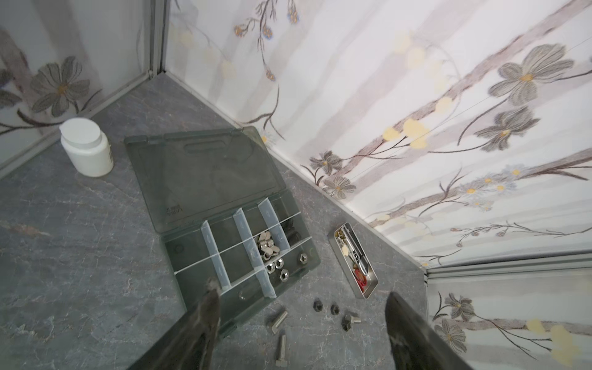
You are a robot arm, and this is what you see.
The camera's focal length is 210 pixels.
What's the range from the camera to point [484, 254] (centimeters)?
75.1
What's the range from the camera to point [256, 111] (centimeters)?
56.6
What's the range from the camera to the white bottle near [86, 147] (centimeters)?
30.2
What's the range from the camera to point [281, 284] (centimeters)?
48.1
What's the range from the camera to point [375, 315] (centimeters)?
62.4
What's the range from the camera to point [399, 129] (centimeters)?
49.9
